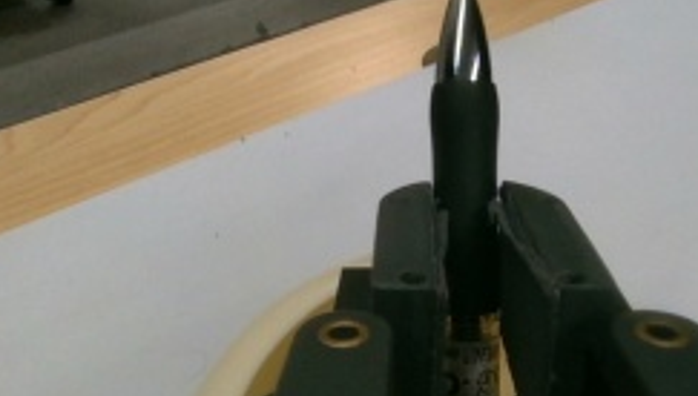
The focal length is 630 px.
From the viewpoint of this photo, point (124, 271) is 24.7 cm away.
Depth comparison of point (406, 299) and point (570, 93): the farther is point (570, 93).
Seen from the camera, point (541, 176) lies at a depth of 27.7 cm.
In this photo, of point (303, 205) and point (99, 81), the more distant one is point (99, 81).
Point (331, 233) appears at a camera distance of 25.7 cm.
